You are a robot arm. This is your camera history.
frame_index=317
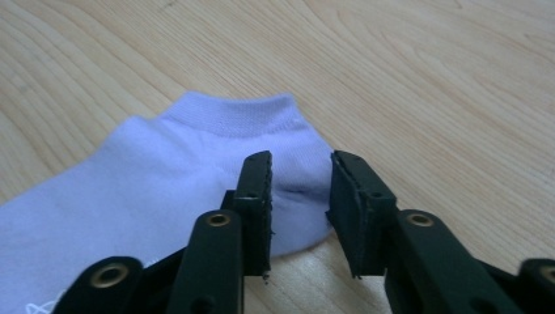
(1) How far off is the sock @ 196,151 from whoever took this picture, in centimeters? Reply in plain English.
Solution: Its depth is about 12.8 centimetres.
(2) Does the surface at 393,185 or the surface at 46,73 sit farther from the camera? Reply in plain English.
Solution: The surface at 46,73 is deeper.
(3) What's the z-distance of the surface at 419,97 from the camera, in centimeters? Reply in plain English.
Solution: That's 13.8 centimetres.
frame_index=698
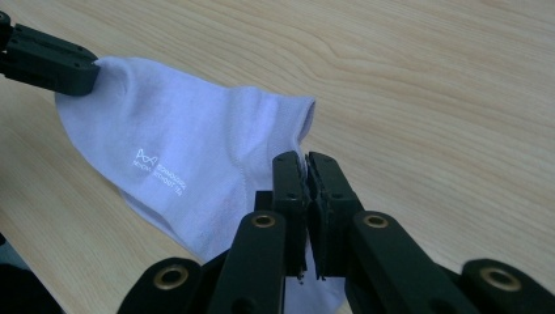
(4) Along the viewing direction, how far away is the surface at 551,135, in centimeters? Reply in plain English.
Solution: 17.1 centimetres from the camera.
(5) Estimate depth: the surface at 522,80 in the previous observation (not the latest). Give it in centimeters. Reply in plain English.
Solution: Close to 14.0 centimetres.
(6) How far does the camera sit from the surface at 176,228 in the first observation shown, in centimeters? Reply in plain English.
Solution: 9.8 centimetres, roughly.
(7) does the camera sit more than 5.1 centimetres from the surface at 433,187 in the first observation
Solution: yes
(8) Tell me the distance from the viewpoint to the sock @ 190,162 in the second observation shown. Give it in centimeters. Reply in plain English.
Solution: Roughly 13.5 centimetres from the viewpoint.
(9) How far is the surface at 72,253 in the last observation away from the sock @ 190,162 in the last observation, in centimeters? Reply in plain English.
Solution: About 11.9 centimetres apart.
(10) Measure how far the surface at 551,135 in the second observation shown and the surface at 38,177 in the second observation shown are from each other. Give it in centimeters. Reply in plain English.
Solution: It's about 35.1 centimetres.
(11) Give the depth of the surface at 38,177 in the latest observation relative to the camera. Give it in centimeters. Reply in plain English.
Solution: The depth is 21.4 centimetres.
